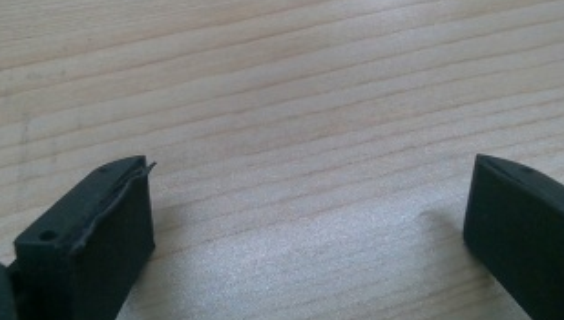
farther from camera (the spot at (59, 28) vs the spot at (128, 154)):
the spot at (59, 28)
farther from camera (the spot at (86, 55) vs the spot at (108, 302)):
the spot at (86, 55)
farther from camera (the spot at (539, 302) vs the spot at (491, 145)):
the spot at (491, 145)
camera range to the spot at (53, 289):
0.06 metres
